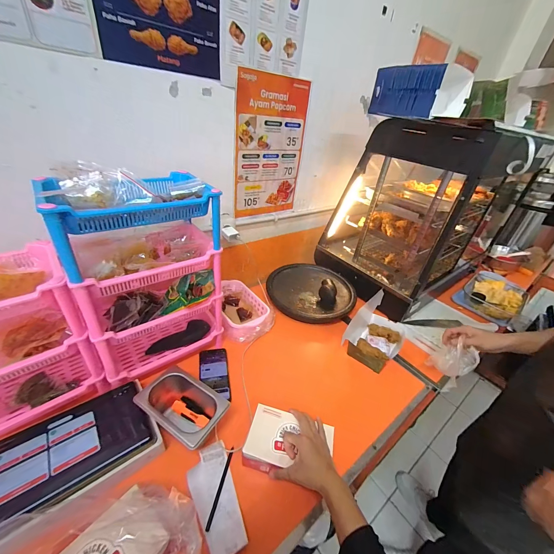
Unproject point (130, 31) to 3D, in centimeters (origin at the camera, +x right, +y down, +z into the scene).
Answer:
(-32.7, -55.0, 57.4)

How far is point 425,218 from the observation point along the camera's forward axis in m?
0.81

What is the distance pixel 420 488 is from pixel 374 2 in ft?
6.54

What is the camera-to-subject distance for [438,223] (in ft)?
2.67

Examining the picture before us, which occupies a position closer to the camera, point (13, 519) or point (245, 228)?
point (13, 519)

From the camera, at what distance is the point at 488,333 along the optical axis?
0.70 meters

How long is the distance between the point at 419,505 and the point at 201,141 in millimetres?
1739

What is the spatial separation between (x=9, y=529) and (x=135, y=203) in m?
0.56

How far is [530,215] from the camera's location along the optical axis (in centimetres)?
149.9

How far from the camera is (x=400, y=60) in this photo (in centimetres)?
110.4

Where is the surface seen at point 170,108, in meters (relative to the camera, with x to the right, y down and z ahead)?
(-0.288, -0.456, 0.694)

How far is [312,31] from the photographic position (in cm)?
81.8

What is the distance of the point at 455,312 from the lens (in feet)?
3.45

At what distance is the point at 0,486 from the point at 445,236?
1.14 meters

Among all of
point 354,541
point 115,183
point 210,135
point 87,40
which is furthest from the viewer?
point 210,135

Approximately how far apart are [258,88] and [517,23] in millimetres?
1849

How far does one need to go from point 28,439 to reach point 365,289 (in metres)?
1.03

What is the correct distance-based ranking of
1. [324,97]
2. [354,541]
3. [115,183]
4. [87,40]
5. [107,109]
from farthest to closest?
[324,97], [107,109], [87,40], [115,183], [354,541]

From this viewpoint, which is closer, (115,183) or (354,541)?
(354,541)

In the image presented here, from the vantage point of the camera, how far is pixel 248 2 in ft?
2.22

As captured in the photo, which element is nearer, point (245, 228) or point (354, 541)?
point (354, 541)

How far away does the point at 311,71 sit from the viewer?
888mm

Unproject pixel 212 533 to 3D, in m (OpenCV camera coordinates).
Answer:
(-0.113, 0.450, 0.449)
